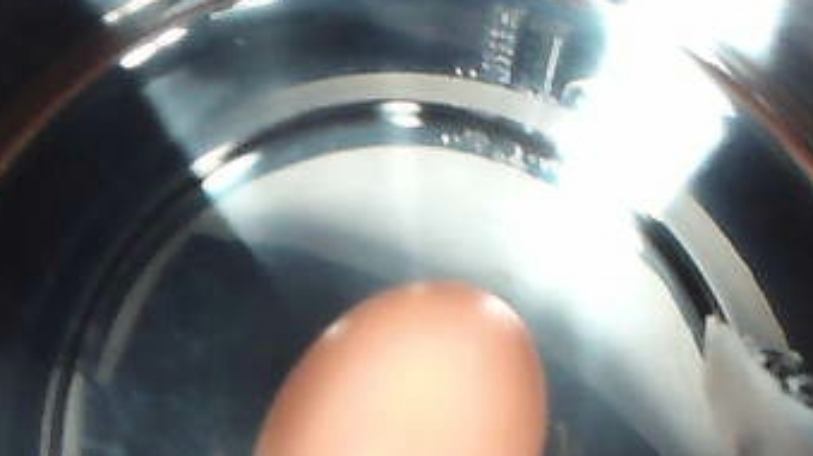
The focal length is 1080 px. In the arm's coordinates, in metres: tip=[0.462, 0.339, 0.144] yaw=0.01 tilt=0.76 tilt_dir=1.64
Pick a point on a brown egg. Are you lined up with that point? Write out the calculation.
Brown egg: pixel (399, 454)
Spot straight below the gripper: (355, 410)
Gap right in the picture: about 0.007 m
Gap up in the picture: about -0.006 m
Picture right, in the arm's axes = (cos(yaw), sin(yaw)) = (cos(0.01), sin(0.01)) = (1.000, 0.010)
Picture up, in the arm's axes = (-sin(yaw), cos(yaw)) = (-0.010, 1.000)
Move = gap right * picture right + gap up * picture up = 0.007 * (1.000, 0.010) + (-0.006) * (-0.010, 1.000) = (0.007, -0.006) m
New position = tip + move = (0.462, 0.339) + (0.007, -0.006) = (0.469, 0.333) m
Distance to move = sqrt(0.007^2 + (-0.006)^2) = 0.009 m
Lined up (within 0.02 m)? 0.009 < 0.02, so yes
